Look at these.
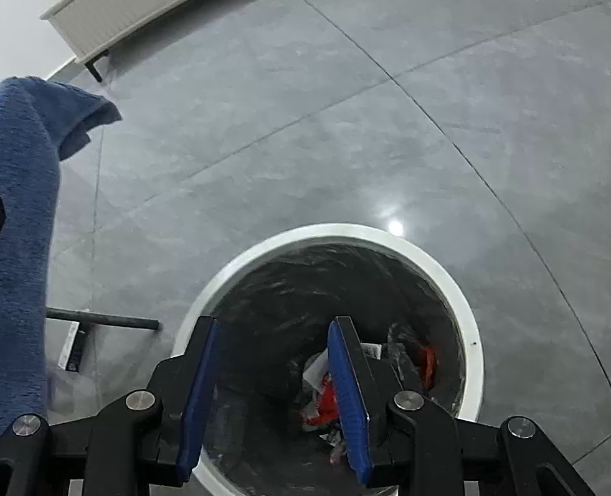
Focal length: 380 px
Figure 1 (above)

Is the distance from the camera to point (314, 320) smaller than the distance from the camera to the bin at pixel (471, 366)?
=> no
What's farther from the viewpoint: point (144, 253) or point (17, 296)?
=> point (144, 253)
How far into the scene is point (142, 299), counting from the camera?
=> around 686 mm
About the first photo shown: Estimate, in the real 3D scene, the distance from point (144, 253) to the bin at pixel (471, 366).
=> around 679 mm
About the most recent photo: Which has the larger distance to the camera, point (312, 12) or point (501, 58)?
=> point (312, 12)
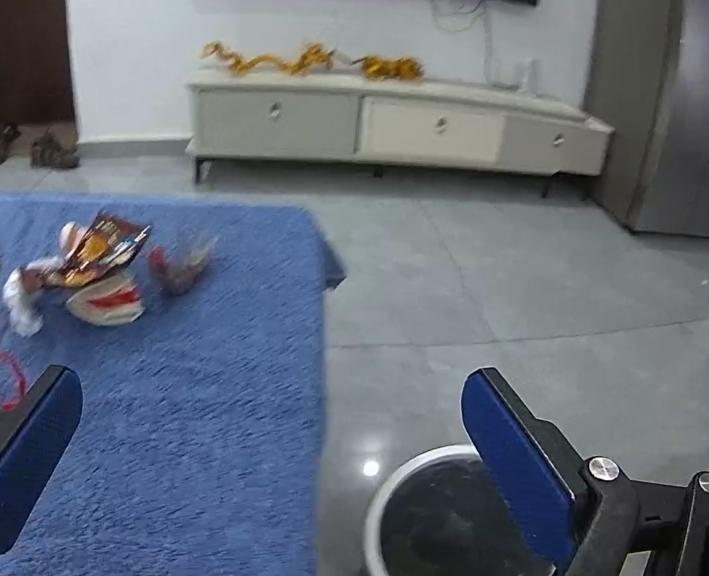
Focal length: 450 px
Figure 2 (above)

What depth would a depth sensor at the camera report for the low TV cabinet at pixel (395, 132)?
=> around 1638 mm
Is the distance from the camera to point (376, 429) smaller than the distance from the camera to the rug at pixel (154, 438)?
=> no
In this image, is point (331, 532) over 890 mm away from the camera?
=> no
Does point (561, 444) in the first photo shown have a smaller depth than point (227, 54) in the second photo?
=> yes
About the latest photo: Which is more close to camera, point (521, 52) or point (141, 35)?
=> point (141, 35)
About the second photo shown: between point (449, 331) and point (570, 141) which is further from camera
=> point (570, 141)
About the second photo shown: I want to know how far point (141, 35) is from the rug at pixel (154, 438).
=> around 1831 mm
